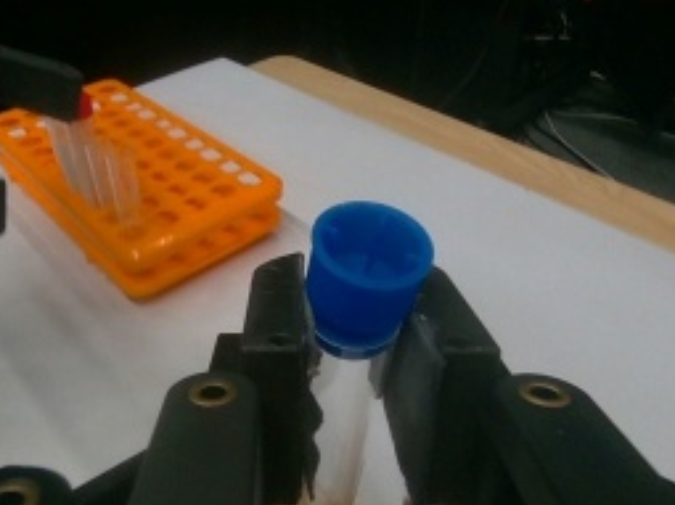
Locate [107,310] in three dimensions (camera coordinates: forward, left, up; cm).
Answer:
(35.0, 14.6, -3.7)

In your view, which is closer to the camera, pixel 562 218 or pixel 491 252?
pixel 491 252

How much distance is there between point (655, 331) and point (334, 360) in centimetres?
33.0

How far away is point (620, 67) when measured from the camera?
75.00 inches

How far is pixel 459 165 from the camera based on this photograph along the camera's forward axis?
50.1 cm

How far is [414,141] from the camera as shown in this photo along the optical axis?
572mm

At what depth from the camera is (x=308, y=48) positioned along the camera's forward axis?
5.679ft

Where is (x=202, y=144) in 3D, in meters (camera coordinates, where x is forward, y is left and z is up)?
(0.428, 0.102, 0.081)

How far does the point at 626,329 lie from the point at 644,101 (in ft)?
5.166

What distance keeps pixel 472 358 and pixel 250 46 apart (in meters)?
1.645

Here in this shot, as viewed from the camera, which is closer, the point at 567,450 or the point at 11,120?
the point at 567,450

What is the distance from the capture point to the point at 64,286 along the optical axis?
14.41 inches

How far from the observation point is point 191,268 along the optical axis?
0.362 metres

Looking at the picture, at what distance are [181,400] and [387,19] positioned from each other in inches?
67.21

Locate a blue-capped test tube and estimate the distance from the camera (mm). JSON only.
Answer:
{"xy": [345, 421], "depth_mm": 93}

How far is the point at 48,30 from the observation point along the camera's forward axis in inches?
42.97

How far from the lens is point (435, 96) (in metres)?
1.686
